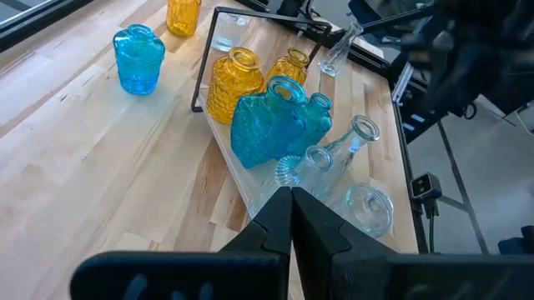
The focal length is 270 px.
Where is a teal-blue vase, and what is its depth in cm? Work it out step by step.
Location: (139, 47)
Edges: (135, 24), (147, 94)
Size in pixels = √((147 − 135)² + (94 − 24)²) = 71 px
Real size ≈ 10.3 cm
Depth = focal length × real size / size in pixels = 270 × 10.3 / 71 = 39.2 cm
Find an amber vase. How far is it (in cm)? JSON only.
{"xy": [236, 82], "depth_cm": 35.5}
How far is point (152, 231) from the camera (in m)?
0.327
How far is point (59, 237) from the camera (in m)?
0.287
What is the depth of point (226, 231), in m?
0.362
